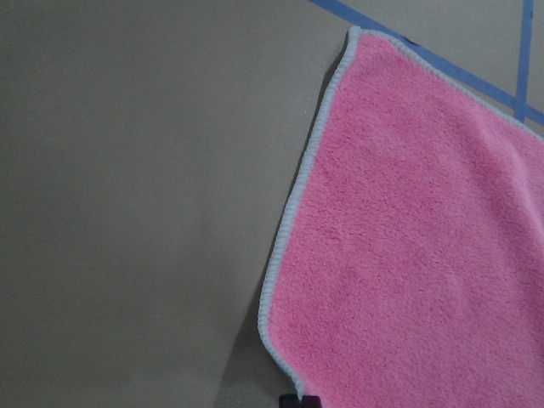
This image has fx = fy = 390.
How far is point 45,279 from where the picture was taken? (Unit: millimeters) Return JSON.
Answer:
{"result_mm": 167}
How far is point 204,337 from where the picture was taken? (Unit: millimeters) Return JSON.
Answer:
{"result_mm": 184}
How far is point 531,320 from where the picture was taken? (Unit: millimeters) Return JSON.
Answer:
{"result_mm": 242}
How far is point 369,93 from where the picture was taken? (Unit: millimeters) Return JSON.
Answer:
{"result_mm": 236}
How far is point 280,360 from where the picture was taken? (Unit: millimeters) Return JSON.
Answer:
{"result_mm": 185}
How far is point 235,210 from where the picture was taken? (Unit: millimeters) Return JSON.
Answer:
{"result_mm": 199}
